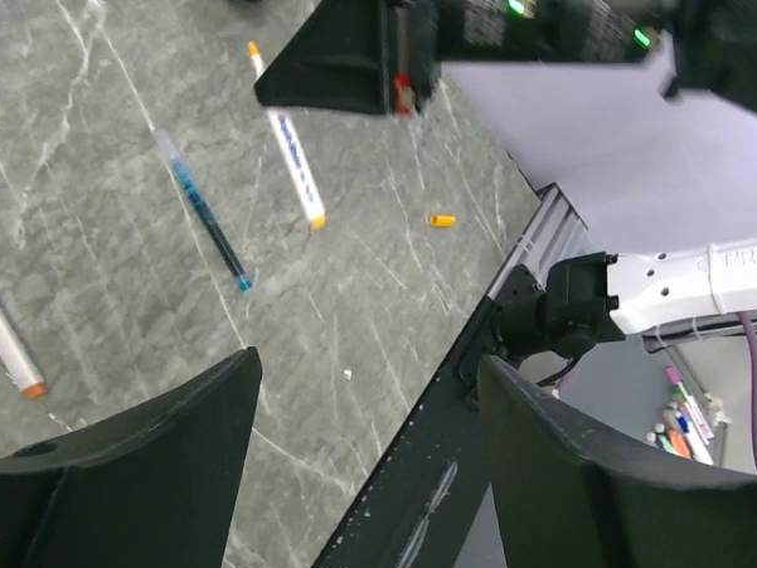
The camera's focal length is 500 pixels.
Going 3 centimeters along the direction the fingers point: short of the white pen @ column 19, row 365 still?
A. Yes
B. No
A.
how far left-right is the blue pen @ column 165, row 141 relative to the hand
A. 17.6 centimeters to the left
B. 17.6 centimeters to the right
A.
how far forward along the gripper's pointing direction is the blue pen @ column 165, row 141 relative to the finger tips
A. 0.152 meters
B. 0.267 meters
B.
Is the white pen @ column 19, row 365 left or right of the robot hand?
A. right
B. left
B.
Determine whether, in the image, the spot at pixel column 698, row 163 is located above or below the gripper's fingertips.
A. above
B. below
A.
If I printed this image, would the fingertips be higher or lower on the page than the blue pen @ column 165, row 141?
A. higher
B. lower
B.
